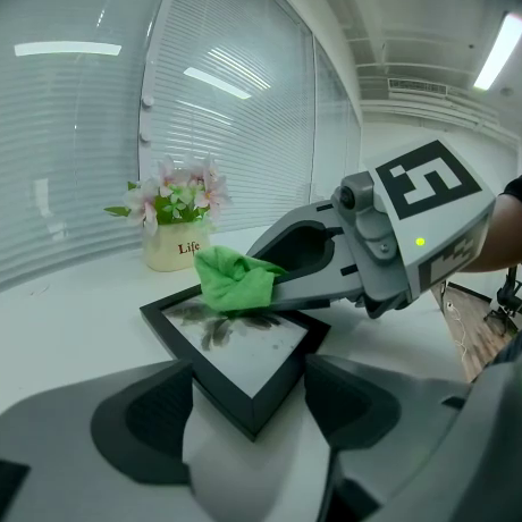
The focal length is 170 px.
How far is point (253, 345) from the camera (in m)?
0.128
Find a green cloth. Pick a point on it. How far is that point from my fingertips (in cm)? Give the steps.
Where the fingertips would meet: pixel (256, 351), depth ≈ 11.0 cm
Green cloth: pixel (237, 281), depth ≈ 13.7 cm
Ahead = object depth - fingertip depth = 13.7 - 11.0 = 2.7 cm
Right of the fingertips ≈ -1.4 cm
Down from the fingertips ≈ -4.6 cm
Total distance = √(ahead² + right² + down²) = √(2.7² + (-1.4)² + (-4.6)²) = 5.5 cm
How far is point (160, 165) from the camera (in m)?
0.206
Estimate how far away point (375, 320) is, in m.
0.164
